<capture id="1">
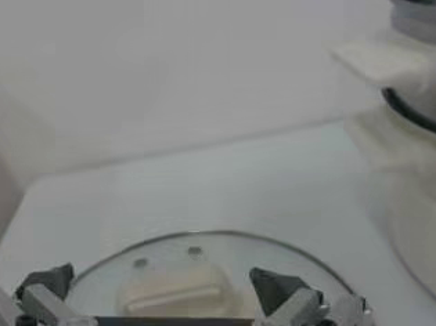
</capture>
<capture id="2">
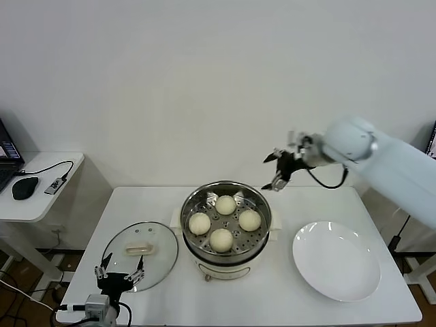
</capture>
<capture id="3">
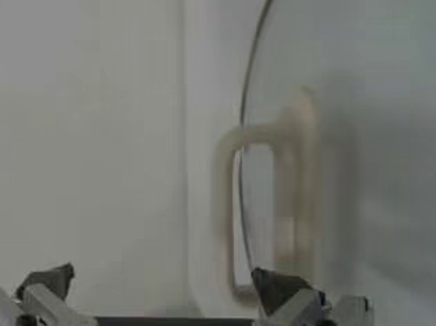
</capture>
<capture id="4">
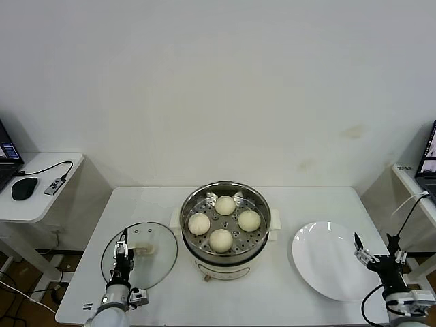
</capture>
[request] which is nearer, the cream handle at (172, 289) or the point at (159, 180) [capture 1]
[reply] the cream handle at (172, 289)
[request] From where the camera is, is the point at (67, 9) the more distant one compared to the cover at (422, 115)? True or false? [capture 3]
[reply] true
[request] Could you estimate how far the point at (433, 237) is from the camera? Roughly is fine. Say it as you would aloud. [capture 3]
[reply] seven inches
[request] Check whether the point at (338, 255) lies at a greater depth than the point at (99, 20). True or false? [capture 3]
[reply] false
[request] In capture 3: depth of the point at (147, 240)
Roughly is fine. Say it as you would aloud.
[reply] twenty-three inches
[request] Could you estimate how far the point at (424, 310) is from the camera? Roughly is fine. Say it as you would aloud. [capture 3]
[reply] eight inches
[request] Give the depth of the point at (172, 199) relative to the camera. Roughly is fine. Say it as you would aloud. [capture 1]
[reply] twenty-two inches
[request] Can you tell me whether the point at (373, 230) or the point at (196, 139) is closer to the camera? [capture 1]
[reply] the point at (373, 230)
